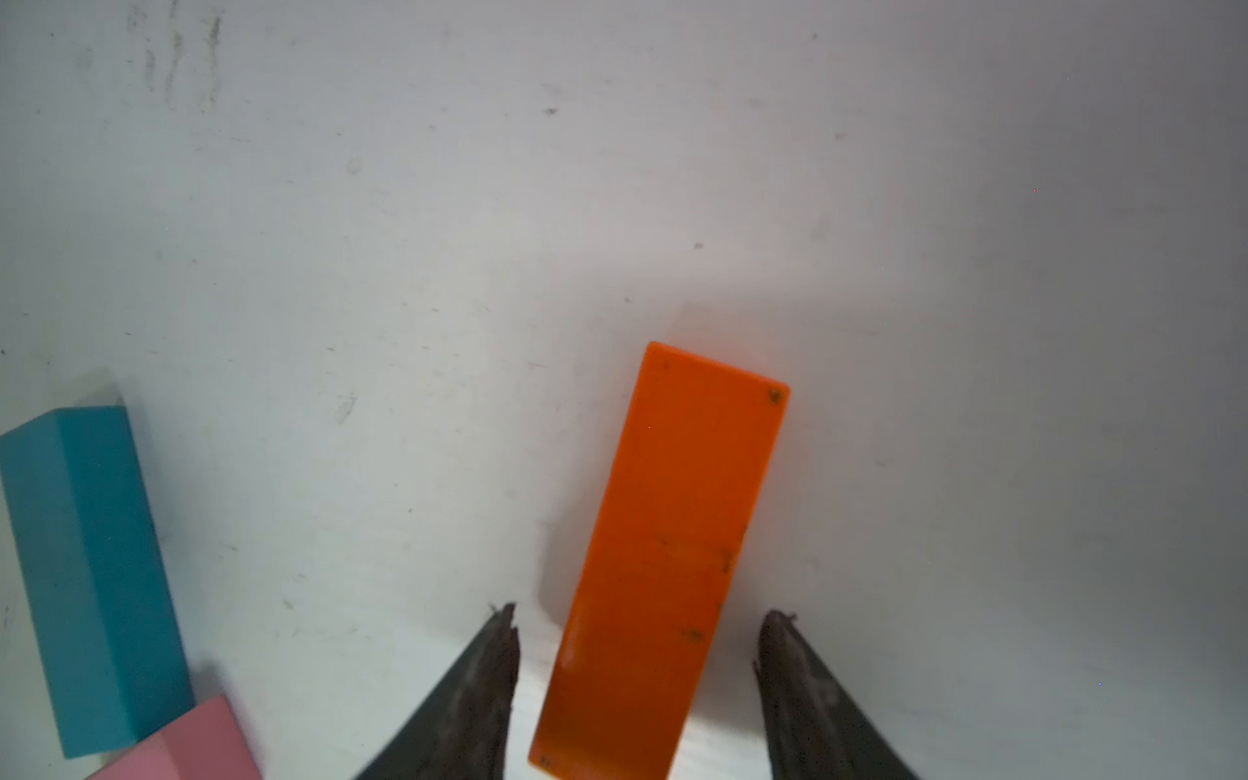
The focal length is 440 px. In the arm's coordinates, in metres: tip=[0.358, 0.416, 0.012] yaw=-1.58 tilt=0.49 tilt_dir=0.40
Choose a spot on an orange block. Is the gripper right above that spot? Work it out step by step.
Orange block: pixel (704, 413)
Going straight down, the gripper lands at: (647, 641)
Offset right in the picture ~ 0.012 m
Offset up in the picture ~ 0.046 m
Picture right, in the arm's axes = (cos(yaw), sin(yaw)) = (cos(-1.58), sin(-1.58)) = (-0.009, -1.000)
Picture up, in the arm's axes = (-sin(yaw), cos(yaw)) = (1.000, -0.009)
Move = offset right * picture right + offset up * picture up = 0.012 * (-0.009, -1.000) + 0.046 * (1.000, -0.009) = (0.046, -0.012) m
Target = tip + move = (0.358, 0.416) + (0.046, -0.012) = (0.404, 0.404) m
Distance to move = sqrt(0.046**2 + (-0.012)**2) = 0.048 m
Lined up (within 0.02 m)? 0.048 >= 0.02, so no
